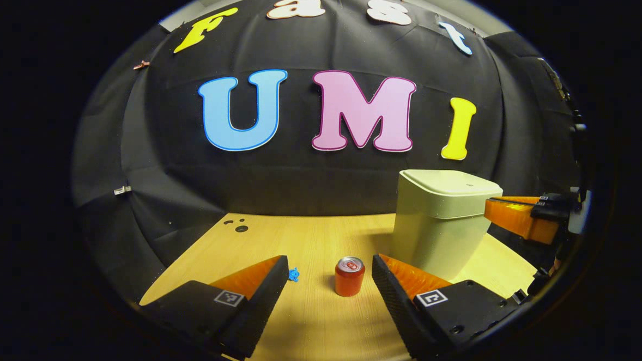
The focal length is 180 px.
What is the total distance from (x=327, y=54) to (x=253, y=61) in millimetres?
250

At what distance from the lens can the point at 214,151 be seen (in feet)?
1.811

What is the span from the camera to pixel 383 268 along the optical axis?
11.7 centimetres

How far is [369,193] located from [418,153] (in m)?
0.260

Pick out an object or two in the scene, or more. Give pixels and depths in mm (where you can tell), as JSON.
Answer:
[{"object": "pale bin", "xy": [441, 225], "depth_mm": 229}, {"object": "red pop can", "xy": [350, 277], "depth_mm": 293}, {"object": "wooden desktop", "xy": [315, 328]}]

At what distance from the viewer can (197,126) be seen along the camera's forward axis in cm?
49.9

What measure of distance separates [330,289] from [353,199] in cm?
40.0

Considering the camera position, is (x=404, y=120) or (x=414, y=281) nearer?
(x=414, y=281)

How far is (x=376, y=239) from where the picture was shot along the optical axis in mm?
553

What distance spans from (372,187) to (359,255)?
0.295m

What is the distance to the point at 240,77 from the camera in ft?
1.461

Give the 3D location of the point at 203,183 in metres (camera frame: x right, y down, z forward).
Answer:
(-0.490, 0.014, 0.606)

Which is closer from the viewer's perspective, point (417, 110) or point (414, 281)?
point (414, 281)

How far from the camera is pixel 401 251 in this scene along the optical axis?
1.145ft

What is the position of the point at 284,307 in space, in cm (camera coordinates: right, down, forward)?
(-8.4, 31.9, 28.1)

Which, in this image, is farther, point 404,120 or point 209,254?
point 404,120

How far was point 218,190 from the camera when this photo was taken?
2.058 feet

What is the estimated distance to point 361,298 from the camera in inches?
12.04
